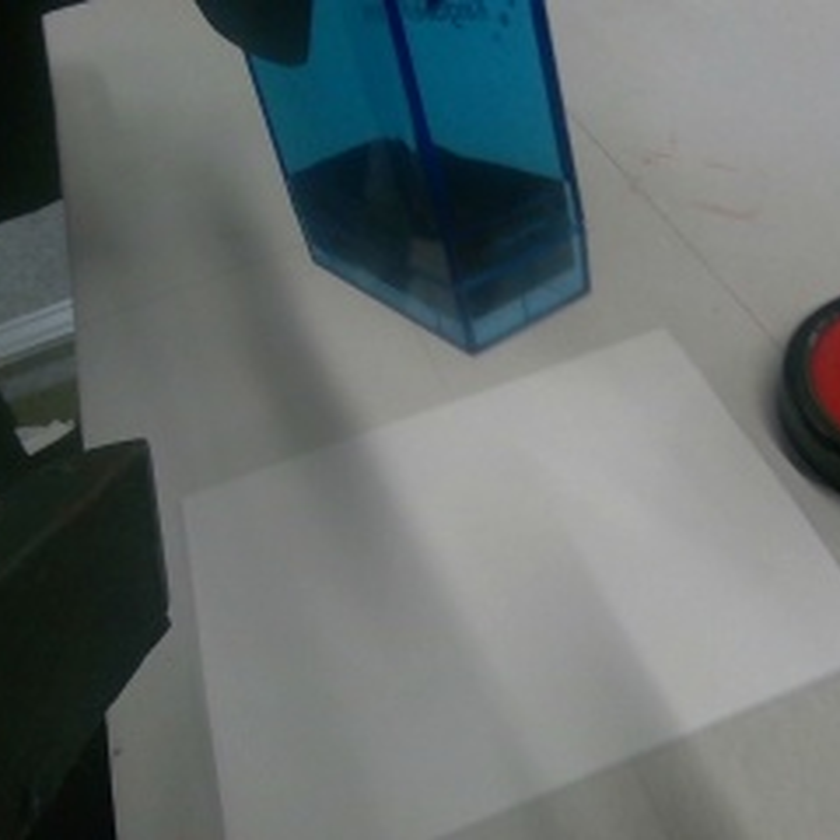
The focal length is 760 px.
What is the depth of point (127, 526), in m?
0.080
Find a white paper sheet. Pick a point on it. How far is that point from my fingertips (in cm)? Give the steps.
Where the fingertips would meet: at (528, 463), depth ≈ 11.2 cm
White paper sheet: at (516, 586), depth ≈ 18.4 cm
Forward = object depth − fingertip depth = 18.4 − 11.2 = 7.2 cm
Right of the fingertips ≈ 0.3 cm
Down from the fingertips ≈ 3.4 cm
Straight-line distance = √(forward² + right² + down²) = √(7.2² + 0.3² + 3.4²) = 8.0 cm
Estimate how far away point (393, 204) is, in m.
0.093
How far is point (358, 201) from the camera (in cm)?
10.0
